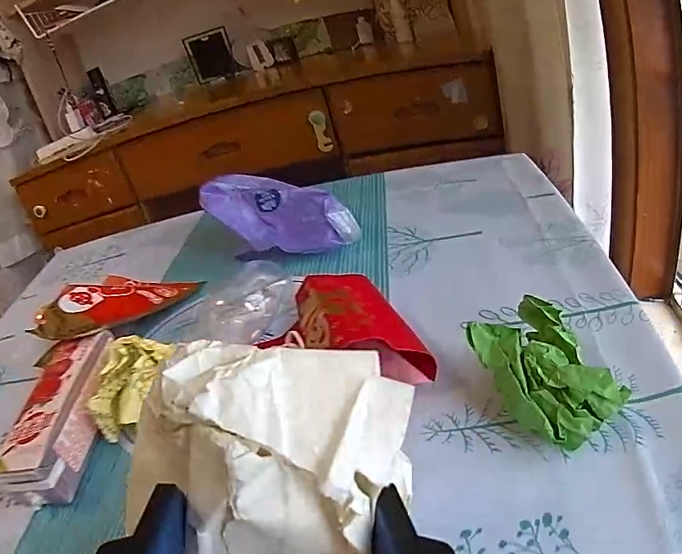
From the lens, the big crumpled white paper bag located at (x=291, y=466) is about 99 millimeters away.
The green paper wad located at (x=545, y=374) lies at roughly 242 millimeters from the camera.
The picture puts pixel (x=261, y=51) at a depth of 1384 millimeters.
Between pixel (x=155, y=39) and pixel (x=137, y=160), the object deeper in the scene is pixel (x=155, y=39).
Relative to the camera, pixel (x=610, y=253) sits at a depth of 851 millimeters.
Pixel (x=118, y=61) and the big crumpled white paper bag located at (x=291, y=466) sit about 1691 millimeters from each other.
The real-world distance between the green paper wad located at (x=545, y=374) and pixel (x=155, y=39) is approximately 1574 millimeters.
